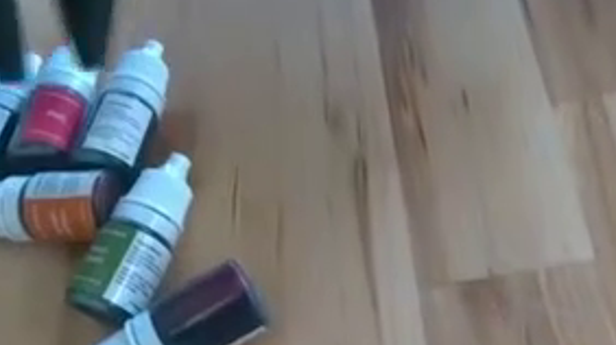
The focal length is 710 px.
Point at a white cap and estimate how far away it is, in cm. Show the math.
Location: (154, 206)
Edges: (139, 181), (189, 206)
Size in pixels = sqrt((189 - 139)^2 + (206 - 181)^2) = 56 px
Physical size ≈ 1.4 cm
Distance = focal length * physical size / size in pixels = 710 * 1.4 / 56 = 17.7 cm
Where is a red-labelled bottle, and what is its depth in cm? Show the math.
Location: (46, 140)
Edges: (28, 104), (81, 126)
Size in pixels = sqrt((81 - 28)^2 + (126 - 104)^2) = 57 px
Physical size ≈ 1.6 cm
Distance = focal length * physical size / size in pixels = 710 * 1.6 / 57 = 19.9 cm
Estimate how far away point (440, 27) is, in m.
0.216
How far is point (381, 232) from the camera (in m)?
0.185
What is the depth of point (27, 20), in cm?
24.8
